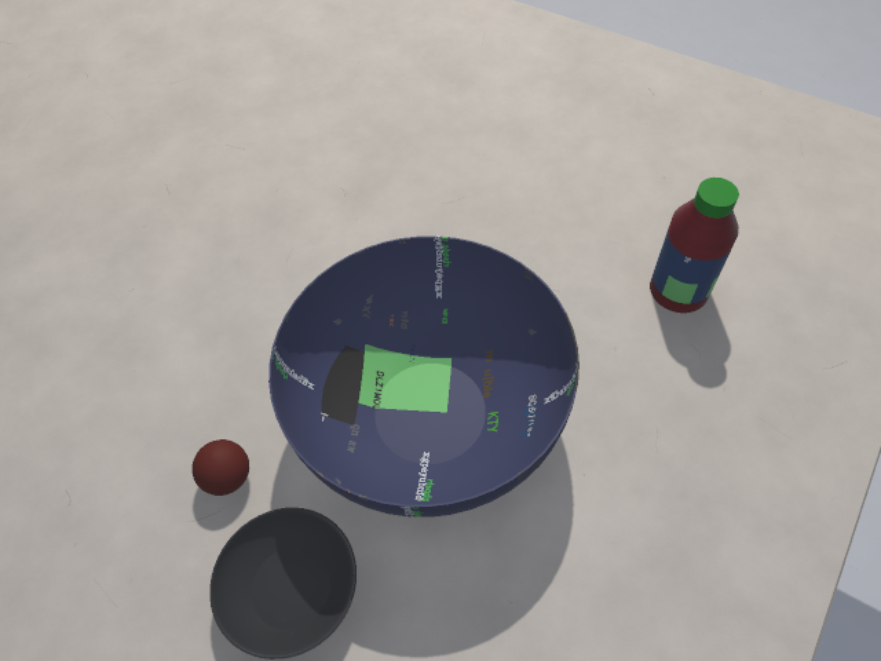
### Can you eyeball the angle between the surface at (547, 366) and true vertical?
35°

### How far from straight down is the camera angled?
32°

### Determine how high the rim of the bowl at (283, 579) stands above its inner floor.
24 mm

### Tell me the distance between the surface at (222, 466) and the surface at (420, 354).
186 mm

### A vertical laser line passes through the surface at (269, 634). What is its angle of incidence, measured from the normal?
32°

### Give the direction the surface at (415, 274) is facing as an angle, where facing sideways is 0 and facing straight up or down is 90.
24°

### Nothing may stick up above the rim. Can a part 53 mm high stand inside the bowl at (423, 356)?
Yes

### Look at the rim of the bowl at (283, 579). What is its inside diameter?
100 mm

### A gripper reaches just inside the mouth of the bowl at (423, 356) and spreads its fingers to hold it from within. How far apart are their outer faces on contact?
220 mm

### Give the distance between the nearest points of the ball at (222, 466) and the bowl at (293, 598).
33 mm

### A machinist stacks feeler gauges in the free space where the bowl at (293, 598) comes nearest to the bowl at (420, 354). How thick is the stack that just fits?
26 mm

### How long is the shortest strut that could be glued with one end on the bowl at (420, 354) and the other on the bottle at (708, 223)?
118 mm

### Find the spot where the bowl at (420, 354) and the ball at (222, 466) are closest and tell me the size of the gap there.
50 mm

